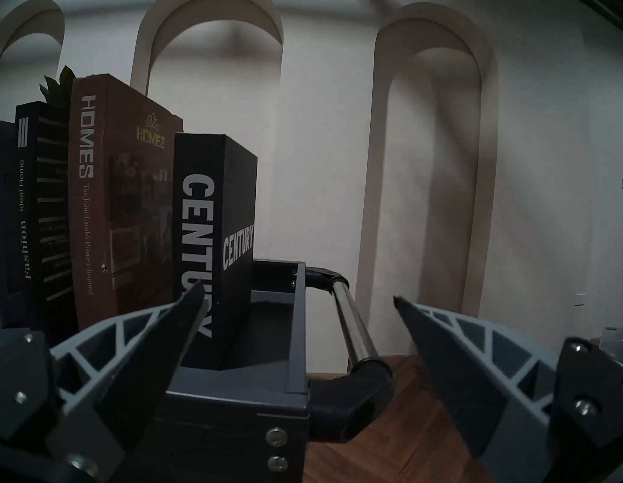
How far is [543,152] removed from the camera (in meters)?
1.610

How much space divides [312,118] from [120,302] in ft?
4.595

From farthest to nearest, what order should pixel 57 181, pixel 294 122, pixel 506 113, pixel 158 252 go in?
pixel 506 113 > pixel 294 122 > pixel 158 252 > pixel 57 181

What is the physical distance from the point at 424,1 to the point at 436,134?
31.06 inches

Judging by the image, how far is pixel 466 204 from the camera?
1.805 meters

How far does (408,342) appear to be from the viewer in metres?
1.905

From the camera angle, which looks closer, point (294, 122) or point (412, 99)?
point (294, 122)

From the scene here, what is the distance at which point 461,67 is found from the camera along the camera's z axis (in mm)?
1679

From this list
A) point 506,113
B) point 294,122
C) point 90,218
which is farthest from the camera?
point 506,113

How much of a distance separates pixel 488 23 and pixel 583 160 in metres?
1.100

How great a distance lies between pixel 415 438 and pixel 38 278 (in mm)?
1430

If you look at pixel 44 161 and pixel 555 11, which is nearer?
pixel 44 161

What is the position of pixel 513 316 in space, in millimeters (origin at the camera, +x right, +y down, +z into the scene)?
(1282, 484, 1735)

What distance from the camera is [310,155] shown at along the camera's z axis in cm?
148.5

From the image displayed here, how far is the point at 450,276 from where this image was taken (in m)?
1.863

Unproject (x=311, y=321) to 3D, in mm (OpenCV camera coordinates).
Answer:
(4, 446, 1608)

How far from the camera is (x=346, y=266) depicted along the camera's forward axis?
1585 mm

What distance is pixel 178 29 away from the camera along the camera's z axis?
1481 mm

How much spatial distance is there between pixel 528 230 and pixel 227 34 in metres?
2.169

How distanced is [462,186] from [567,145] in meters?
0.778

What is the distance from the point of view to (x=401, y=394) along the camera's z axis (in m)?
1.494

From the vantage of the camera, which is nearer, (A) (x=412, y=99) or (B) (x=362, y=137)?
(B) (x=362, y=137)

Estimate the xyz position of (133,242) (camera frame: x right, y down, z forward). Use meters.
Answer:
(-0.183, 0.003, 0.282)
